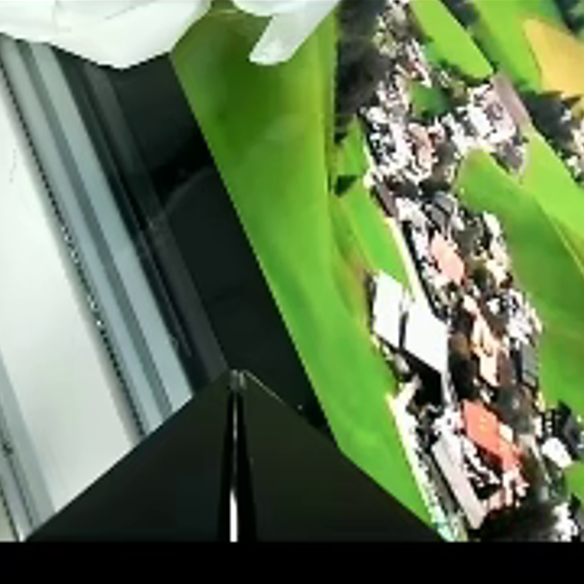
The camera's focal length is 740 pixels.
pixel (108,257) depth from viewpoint: 456 millimeters
depth reading for pixel (17,374): 457 millimeters
pixel (365,102) z-depth: 424 millimeters
depth at pixel (251,339): 424 millimeters
pixel (264,316) camera depth: 424 millimeters
depth at pixel (95,368): 441 millimeters
pixel (27,280) distance from viewpoint: 467 millimeters
